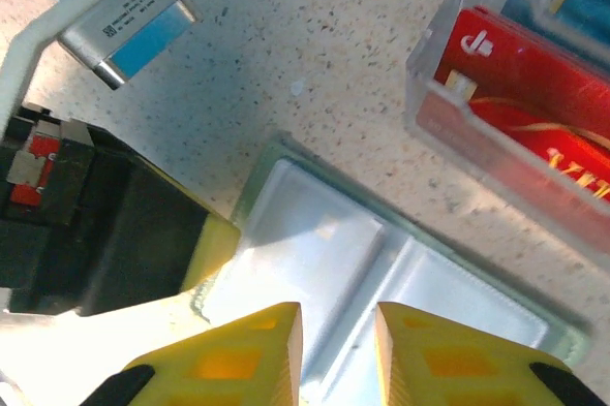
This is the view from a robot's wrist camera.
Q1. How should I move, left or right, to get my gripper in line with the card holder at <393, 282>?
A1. Right

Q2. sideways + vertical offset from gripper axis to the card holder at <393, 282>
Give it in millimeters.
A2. Right by 25 mm / down by 47 mm

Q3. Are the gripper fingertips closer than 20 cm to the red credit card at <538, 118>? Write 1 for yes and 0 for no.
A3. 1

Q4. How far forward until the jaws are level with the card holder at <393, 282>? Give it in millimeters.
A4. 67 mm

